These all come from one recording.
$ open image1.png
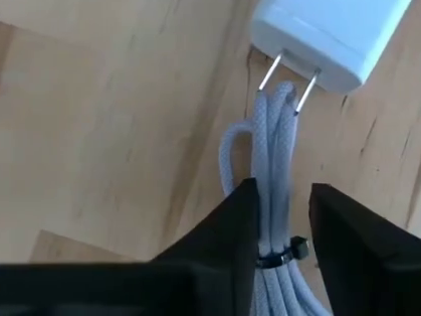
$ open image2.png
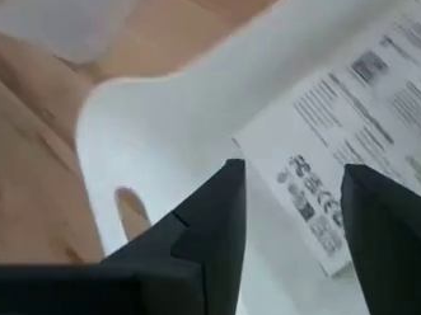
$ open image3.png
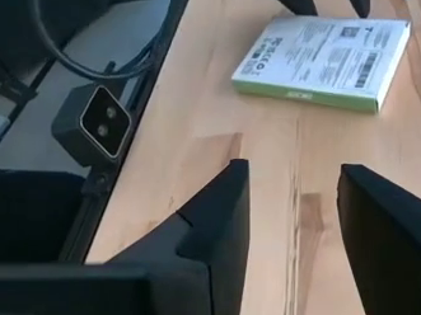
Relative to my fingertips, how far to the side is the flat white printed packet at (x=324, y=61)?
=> 37 mm right
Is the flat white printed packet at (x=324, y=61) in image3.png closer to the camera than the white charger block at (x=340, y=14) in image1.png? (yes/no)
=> No
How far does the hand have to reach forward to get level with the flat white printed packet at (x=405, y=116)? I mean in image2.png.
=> 80 mm
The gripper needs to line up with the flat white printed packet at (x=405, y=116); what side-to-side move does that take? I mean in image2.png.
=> 55 mm right
